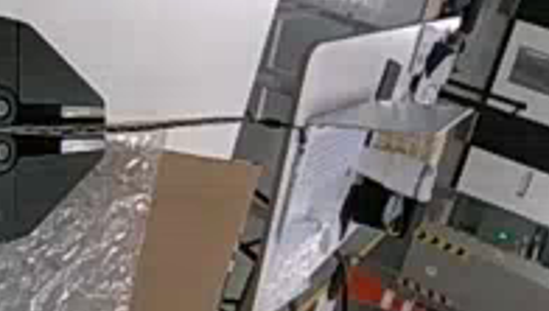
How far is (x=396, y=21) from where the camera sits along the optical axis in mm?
3828

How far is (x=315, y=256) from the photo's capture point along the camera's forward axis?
1386 mm

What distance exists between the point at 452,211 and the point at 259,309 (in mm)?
9456

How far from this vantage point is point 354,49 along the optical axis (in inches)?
45.76

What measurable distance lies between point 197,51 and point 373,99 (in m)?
0.967

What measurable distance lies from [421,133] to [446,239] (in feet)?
24.527

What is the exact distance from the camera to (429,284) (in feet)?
26.124

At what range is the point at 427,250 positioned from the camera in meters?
7.939

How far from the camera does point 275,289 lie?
4.082 feet

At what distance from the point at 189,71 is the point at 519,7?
9782 mm

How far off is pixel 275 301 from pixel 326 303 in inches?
150.13

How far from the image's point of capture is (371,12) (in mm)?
3376

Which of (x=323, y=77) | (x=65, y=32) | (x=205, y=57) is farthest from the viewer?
(x=323, y=77)

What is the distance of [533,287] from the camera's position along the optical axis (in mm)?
7407

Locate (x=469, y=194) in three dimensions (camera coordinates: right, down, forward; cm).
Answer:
(329.0, 66.4, 996.5)

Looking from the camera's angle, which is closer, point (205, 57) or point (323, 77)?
point (205, 57)

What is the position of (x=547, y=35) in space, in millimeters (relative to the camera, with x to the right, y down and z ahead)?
(4293, -1898, 9027)

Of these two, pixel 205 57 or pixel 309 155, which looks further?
pixel 309 155

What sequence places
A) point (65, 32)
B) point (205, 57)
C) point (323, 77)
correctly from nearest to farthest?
1. point (65, 32)
2. point (205, 57)
3. point (323, 77)

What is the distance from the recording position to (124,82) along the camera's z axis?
44.3 centimetres

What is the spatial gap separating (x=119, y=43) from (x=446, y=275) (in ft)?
26.200

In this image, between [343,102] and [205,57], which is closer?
[205,57]

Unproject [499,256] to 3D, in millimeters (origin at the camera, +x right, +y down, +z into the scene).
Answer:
(3019, 1355, 7874)
